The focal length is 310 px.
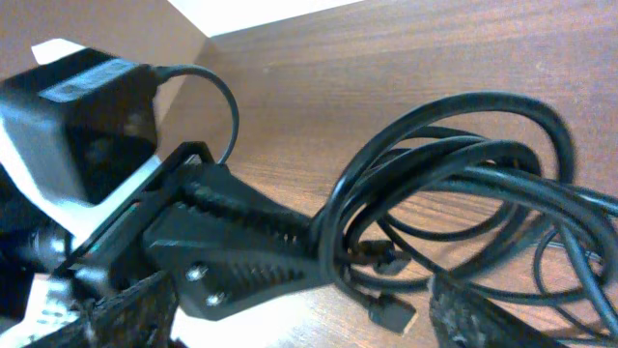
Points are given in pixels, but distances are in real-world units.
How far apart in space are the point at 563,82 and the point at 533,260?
215 mm

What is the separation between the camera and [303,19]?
737 mm

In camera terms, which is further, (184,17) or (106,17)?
(184,17)

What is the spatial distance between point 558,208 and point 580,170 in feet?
0.929

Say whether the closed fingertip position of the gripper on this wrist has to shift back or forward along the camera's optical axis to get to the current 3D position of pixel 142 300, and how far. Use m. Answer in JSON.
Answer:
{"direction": "back", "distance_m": 0.021}

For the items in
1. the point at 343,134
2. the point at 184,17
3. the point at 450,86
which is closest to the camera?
the point at 450,86

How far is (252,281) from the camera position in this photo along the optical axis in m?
0.133

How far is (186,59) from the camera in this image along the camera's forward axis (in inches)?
37.80

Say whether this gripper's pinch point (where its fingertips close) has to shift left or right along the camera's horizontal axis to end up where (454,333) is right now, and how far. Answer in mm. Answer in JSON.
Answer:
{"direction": "right", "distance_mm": 39}

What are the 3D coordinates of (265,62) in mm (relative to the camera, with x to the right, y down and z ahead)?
(-99, -267, 753)

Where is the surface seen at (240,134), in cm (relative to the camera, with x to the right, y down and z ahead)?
(-14.2, -8.4, 68.3)

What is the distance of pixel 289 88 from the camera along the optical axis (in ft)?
2.153

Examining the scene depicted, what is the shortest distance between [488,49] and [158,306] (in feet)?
1.663

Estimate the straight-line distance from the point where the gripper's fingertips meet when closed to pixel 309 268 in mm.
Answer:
33

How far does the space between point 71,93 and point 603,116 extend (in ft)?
1.490

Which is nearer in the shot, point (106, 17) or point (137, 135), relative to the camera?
point (137, 135)

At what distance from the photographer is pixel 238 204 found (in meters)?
0.141

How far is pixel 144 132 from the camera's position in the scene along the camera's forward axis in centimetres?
12.8

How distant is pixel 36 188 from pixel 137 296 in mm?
71

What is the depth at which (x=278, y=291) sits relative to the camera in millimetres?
135

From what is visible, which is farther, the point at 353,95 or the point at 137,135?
the point at 353,95

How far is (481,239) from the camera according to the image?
0.346m

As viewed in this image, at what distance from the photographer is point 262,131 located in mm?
646

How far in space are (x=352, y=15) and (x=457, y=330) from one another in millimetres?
670

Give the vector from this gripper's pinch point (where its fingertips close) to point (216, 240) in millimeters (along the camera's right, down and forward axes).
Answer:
(-36, -8, 31)

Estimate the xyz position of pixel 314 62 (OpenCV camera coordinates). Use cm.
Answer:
(1.6, -22.9, 64.6)

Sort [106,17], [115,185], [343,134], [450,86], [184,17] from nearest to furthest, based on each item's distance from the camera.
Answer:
[115,185], [450,86], [343,134], [106,17], [184,17]
